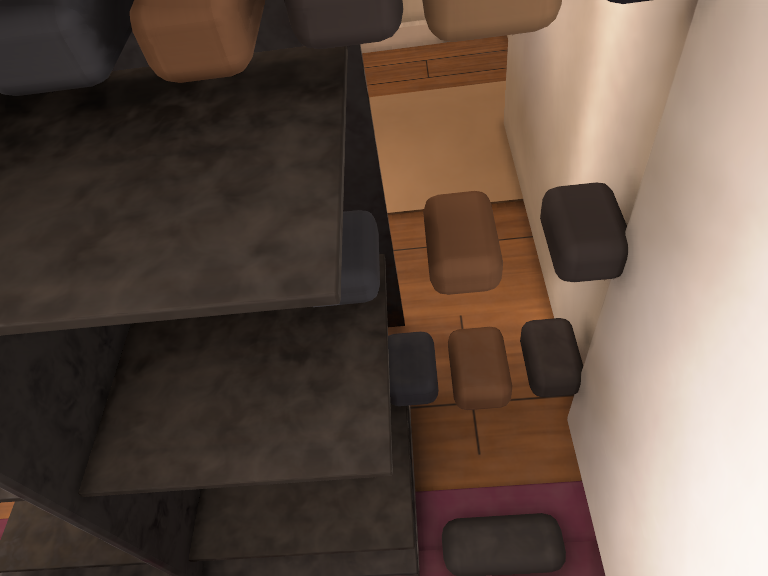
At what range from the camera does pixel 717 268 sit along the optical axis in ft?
1.747

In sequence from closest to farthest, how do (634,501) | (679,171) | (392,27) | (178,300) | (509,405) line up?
(178,300), (392,27), (679,171), (634,501), (509,405)

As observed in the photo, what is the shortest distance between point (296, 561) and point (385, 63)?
1.934 metres

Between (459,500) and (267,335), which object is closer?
(267,335)

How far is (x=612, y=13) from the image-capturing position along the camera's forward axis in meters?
0.859

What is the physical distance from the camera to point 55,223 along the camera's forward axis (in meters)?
0.532

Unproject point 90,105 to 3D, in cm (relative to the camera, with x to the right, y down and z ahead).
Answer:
(-34.4, -21.4, 65.7)

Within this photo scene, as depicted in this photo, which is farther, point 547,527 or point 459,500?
point 459,500

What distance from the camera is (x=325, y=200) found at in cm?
50.6

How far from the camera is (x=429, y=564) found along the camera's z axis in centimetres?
112.8

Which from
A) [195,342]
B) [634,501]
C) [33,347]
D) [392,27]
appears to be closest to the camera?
[392,27]

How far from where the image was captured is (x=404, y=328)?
1.514 m

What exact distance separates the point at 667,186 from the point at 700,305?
0.460 feet

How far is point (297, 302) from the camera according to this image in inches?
17.51

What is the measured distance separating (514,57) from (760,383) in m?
1.420

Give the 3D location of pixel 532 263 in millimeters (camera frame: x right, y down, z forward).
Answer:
(423, -70, 1599)

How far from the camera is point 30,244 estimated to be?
1.697ft

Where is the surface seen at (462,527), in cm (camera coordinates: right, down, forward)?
(15.7, 47.9, 112.1)

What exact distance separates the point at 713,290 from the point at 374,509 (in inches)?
30.66

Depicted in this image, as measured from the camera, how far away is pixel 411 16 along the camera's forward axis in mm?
2341

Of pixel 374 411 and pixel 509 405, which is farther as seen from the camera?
pixel 509 405

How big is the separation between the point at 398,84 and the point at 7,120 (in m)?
1.769

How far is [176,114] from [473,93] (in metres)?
1.688
